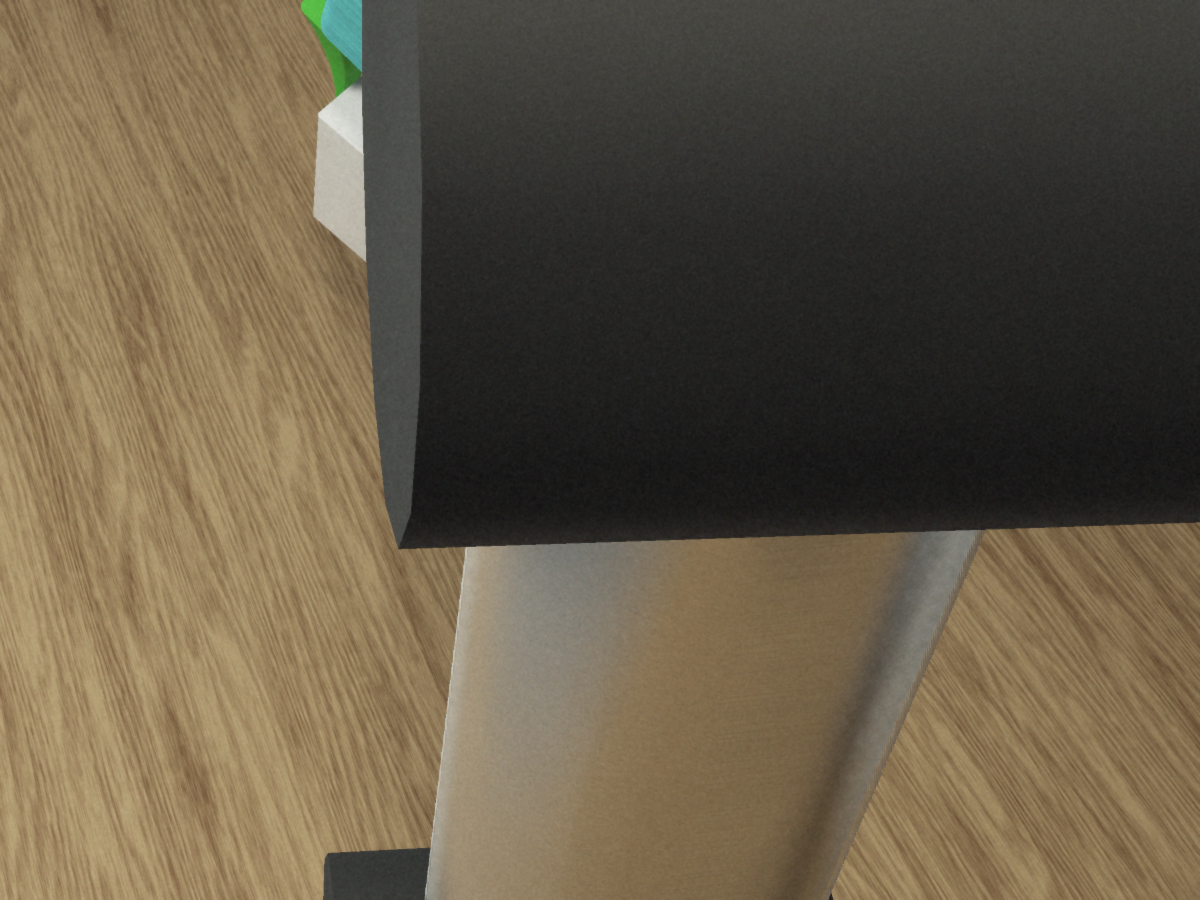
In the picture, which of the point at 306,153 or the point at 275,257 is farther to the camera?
the point at 306,153

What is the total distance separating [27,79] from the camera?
4.062 ft

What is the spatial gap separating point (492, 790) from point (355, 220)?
62.5 cm

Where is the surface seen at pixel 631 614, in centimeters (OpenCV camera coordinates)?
(0.5, 2.4, 35.2)

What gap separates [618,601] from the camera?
35.1 cm

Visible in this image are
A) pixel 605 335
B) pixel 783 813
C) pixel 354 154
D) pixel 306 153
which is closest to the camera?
pixel 605 335

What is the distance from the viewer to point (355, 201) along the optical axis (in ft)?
3.304

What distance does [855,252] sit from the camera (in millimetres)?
275

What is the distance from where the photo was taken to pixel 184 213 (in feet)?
3.778

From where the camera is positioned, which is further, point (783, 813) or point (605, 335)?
point (783, 813)

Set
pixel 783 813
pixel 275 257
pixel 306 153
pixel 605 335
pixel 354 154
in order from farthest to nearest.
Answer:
pixel 306 153
pixel 275 257
pixel 354 154
pixel 783 813
pixel 605 335

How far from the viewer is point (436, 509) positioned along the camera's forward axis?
0.958 feet

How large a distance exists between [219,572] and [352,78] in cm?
20.3

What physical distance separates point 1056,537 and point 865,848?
7.96 inches

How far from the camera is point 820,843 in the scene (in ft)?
1.387

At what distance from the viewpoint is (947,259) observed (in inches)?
10.89

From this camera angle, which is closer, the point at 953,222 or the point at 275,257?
the point at 953,222

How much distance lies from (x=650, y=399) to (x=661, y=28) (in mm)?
42

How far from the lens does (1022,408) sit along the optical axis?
290mm

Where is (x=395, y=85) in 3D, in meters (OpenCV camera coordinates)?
(-0.025, -0.044, 0.298)

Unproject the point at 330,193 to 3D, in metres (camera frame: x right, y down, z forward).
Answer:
(-0.112, -0.107, 1.019)

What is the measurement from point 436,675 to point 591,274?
65.6 cm

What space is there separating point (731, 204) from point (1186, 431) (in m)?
0.068
